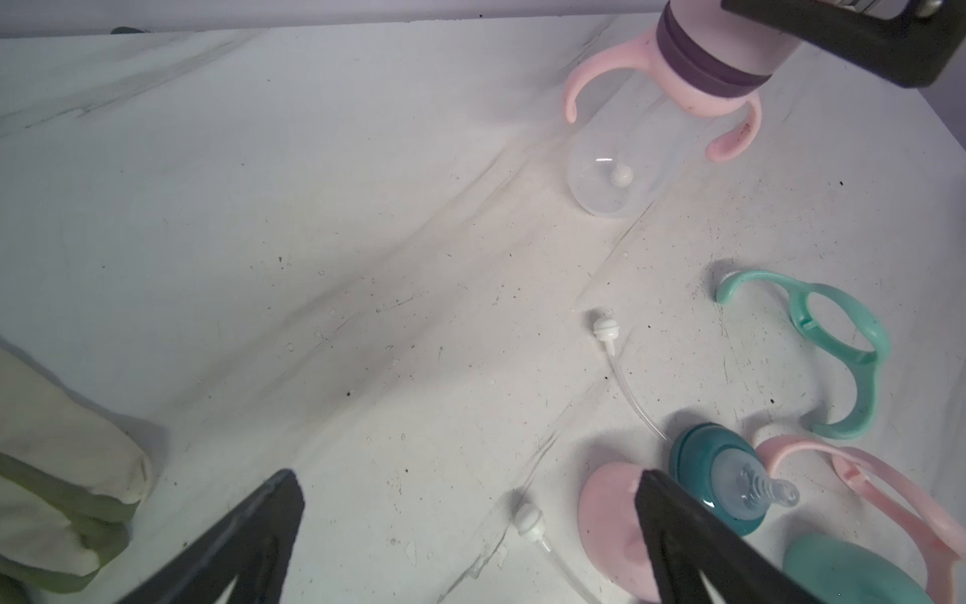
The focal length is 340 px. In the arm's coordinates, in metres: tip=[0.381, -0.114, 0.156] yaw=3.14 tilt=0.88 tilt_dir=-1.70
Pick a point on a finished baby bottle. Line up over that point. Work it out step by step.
Finished baby bottle: pixel (706, 55)
Where the gripper would land: (443, 468)
Gap right in the image: about 0.119 m
Gap up in the image: about 0.183 m
Image right, in the arm's axes = (cos(yaw), sin(yaw)) = (cos(3.14), sin(3.14)) = (-1.000, 0.002)
Image up, in the arm's axes = (-sin(yaw), cos(yaw)) = (-0.002, -1.000)
Move = gap right * image right + gap up * image up = 0.119 * (-1.000, 0.002) + 0.183 * (-0.002, -1.000) = (-0.119, -0.183) m
Target = tip + move = (0.381, -0.114) + (-0.119, -0.183) = (0.262, -0.297) m
Length of the move = sqrt((-0.119)^2 + (-0.183)^2) = 0.218 m
Lined up to begin with (within 0.02 m)? 0.218 >= 0.02, so no
